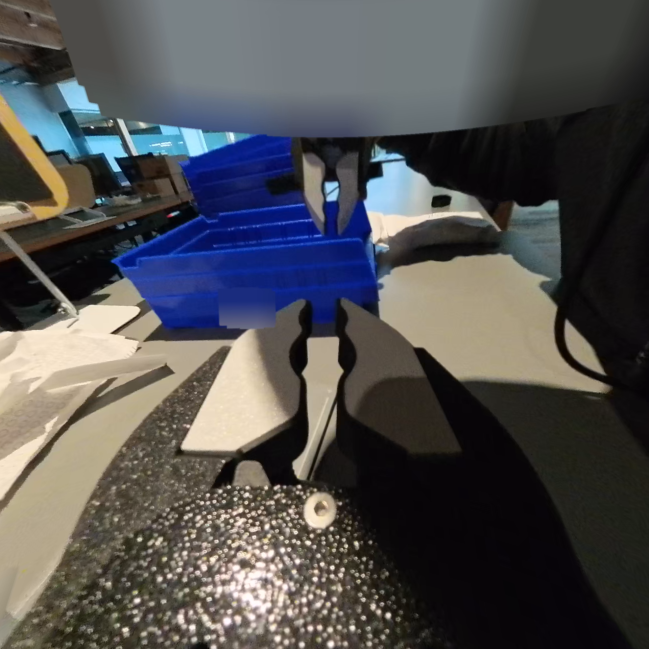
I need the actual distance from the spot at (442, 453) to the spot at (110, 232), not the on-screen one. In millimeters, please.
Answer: About 2120 millimeters.
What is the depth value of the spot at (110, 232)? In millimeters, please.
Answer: Roughly 1626 millimeters.
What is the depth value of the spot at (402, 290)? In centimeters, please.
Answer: The spot at (402, 290) sits about 37.5 centimeters away.
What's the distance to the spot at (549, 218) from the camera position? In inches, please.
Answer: That's 102.0 inches.
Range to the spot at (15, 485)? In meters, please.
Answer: It's roughly 0.202 meters from the lens.
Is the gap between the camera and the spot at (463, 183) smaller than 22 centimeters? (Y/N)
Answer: N.
